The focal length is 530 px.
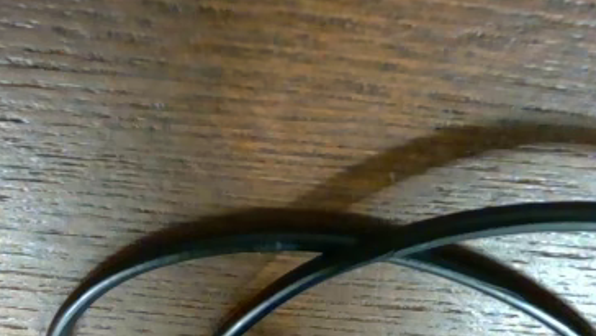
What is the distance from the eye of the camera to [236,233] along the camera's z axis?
0.253ft

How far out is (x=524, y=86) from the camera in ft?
0.21

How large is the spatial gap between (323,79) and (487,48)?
19 millimetres

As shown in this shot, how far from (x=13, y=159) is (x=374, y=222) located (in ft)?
0.17

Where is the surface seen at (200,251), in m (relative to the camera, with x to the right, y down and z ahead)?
(-0.015, 0.013, 0.078)

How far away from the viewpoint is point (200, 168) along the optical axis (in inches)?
2.88

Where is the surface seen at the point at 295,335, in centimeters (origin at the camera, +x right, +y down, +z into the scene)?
(0.0, 2.8, 8.7)

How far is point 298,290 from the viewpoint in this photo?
8.0 centimetres

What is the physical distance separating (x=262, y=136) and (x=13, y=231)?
4.3cm

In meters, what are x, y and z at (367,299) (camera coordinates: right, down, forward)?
(0.011, 0.021, 0.082)

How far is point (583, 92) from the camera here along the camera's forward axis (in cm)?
6.5

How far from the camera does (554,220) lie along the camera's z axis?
7.1cm

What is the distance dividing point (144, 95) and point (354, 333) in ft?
0.16

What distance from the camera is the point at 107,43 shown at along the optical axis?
6.5 cm

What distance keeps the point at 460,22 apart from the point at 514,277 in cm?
3.9

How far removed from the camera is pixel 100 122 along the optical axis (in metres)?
0.07

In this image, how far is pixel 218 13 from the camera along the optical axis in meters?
0.06
